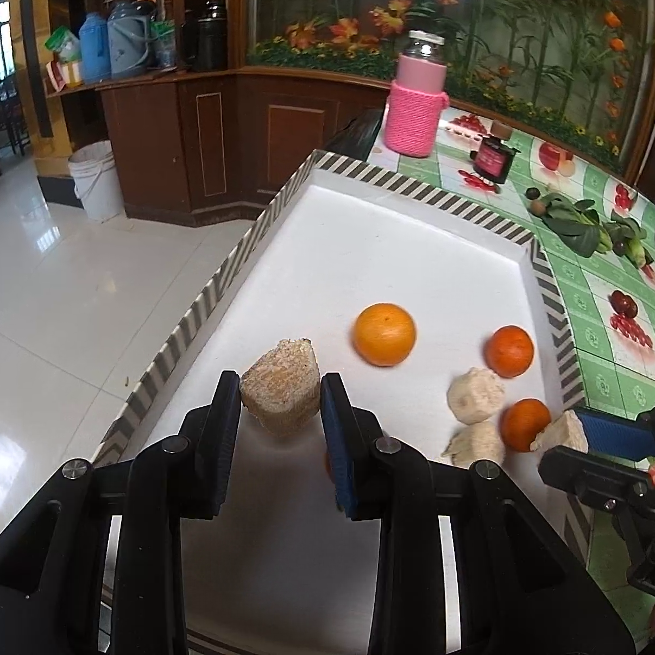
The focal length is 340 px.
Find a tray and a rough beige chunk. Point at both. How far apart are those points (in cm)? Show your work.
Tray: at (281, 575), depth ≈ 10.3 cm
Rough beige chunk: at (281, 386), depth ≈ 11.1 cm
Difference across the image ≈ 8.2 cm
Depth difference = 11.1 − 10.3 = 0.8 cm
Straight-line distance = √(difference across the image² + depth difference²) = √(8.2² + 0.8²) = 8.2 cm
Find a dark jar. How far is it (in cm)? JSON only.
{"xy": [492, 161], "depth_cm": 37.7}
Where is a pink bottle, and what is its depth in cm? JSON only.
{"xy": [417, 97], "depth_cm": 35.0}
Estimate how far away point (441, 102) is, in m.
0.356
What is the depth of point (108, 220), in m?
1.581
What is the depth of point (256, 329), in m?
0.183
